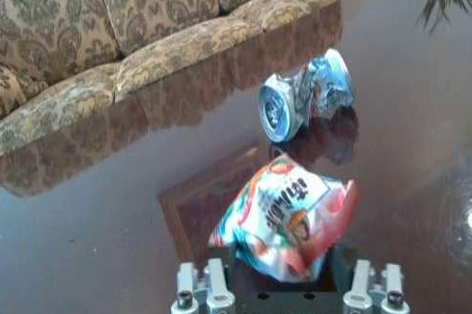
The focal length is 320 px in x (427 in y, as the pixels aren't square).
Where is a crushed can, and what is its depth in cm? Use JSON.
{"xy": [305, 93], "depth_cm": 37.8}
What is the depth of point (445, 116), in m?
0.34
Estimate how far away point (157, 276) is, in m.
0.27
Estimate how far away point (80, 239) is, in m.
0.34
